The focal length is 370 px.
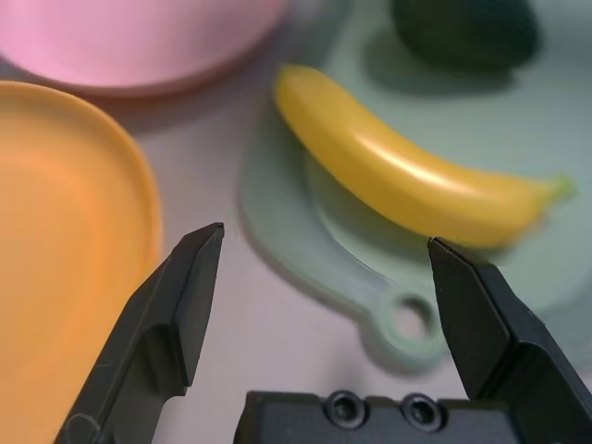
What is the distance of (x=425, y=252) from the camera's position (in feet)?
0.586

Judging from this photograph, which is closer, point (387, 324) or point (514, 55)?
point (387, 324)

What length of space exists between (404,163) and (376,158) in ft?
0.040

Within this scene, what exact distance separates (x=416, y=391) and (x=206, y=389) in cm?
9.0

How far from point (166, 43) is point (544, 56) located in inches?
9.76

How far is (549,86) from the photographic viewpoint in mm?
226

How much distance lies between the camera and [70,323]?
16.6 cm

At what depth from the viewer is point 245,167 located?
0.205m

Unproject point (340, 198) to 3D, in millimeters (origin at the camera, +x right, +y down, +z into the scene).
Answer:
(24, -14, 194)

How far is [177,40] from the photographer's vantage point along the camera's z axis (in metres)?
0.242

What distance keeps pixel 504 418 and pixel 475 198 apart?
0.114 m

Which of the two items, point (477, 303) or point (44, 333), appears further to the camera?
point (44, 333)

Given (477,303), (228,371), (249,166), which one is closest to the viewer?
(477,303)

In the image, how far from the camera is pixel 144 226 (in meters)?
0.178

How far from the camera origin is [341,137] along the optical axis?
0.166 m

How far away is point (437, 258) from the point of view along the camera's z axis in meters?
0.118

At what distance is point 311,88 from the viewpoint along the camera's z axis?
0.586 ft

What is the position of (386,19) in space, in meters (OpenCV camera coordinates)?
(0.064, -0.143, 0.255)

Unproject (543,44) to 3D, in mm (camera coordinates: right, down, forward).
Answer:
(165, -120, 243)

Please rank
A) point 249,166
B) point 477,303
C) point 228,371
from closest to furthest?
point 477,303 → point 228,371 → point 249,166

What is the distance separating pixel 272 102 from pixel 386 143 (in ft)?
0.299

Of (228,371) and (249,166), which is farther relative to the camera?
(249,166)

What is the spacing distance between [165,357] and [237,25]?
230mm
